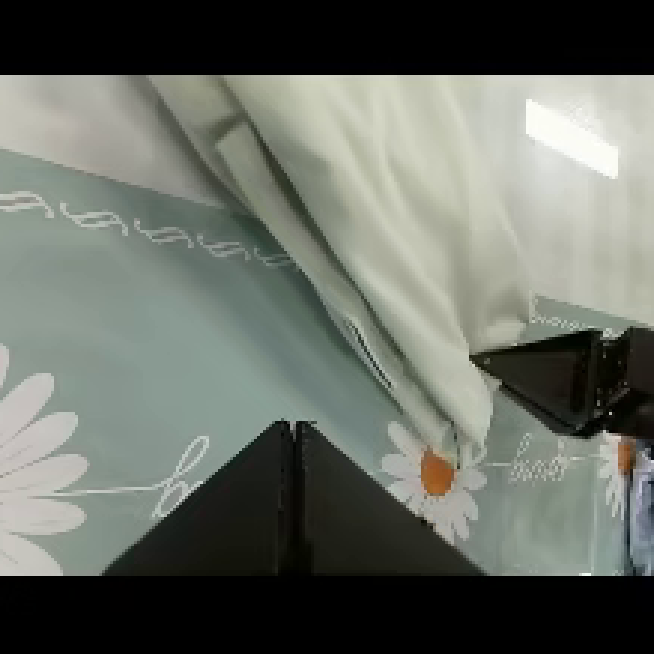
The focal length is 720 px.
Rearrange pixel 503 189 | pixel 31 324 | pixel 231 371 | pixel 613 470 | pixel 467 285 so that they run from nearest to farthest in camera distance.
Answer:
pixel 31 324
pixel 231 371
pixel 467 285
pixel 503 189
pixel 613 470

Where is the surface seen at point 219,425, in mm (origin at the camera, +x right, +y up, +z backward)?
(-51, -47, -340)

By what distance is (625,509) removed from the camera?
695 mm

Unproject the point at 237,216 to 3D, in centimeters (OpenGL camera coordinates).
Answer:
(-4.4, 5.5, -35.5)

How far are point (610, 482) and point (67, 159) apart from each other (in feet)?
1.875

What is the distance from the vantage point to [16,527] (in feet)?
0.876

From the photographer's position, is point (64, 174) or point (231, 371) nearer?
point (64, 174)

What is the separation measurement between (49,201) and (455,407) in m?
0.262

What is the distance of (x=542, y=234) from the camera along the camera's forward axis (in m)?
0.586

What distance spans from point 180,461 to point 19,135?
15.3cm

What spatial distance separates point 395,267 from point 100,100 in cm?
16.9

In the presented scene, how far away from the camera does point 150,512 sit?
311mm

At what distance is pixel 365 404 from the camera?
16.49 inches

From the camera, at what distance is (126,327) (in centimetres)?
30.7

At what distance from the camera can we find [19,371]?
27.1 centimetres

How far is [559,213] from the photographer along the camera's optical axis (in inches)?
23.99

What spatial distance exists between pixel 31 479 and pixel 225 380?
0.103 meters

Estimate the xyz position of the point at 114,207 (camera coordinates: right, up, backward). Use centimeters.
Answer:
(-9.1, 5.1, -30.5)

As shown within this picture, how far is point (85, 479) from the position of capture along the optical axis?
289 millimetres

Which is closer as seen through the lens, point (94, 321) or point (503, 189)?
point (94, 321)

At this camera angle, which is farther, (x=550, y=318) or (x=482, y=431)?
(x=550, y=318)

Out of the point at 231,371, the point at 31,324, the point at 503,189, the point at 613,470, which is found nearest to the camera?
the point at 31,324

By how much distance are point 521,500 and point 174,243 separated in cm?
35.3
